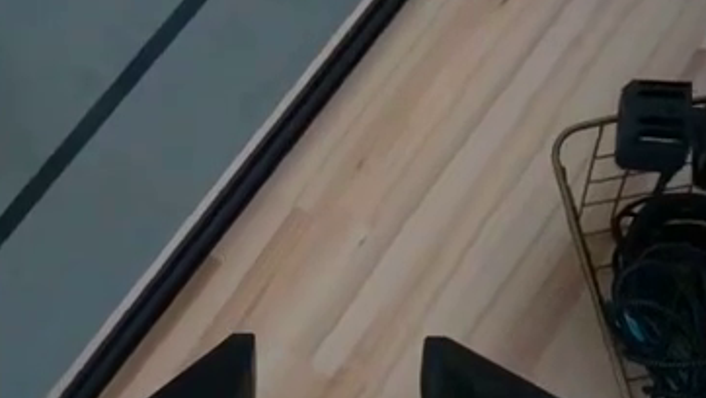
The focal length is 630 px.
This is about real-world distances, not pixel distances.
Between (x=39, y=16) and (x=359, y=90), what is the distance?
177.6 centimetres

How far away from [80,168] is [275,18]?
68.7 centimetres

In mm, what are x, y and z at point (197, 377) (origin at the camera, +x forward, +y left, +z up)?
(82, 21, -24)

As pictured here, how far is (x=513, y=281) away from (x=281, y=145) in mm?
235

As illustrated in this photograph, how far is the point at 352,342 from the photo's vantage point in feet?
1.627

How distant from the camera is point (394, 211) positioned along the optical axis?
21.37 inches

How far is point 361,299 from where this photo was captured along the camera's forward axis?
0.511m

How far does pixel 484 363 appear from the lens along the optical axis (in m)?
0.094

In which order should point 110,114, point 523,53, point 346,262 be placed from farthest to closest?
point 110,114 > point 523,53 > point 346,262

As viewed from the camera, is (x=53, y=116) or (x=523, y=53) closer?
(x=523, y=53)

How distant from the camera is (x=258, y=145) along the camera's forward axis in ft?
1.891

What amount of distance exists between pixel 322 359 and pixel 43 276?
4.270 ft

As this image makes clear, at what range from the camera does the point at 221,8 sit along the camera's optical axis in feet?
6.141

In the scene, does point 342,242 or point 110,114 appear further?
point 110,114

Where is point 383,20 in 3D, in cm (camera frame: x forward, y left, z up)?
(63.0, -2.7, 17.0)

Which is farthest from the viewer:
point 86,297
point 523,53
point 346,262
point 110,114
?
point 110,114

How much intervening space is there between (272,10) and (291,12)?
59 mm

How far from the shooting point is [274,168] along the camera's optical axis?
57.8 cm

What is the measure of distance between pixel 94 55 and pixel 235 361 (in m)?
1.986

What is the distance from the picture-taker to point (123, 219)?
158.1 centimetres

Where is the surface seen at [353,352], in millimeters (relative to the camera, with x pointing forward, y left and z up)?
(492, 0, -121)

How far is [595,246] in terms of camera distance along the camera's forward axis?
1.652ft

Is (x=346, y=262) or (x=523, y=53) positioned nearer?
(x=346, y=262)
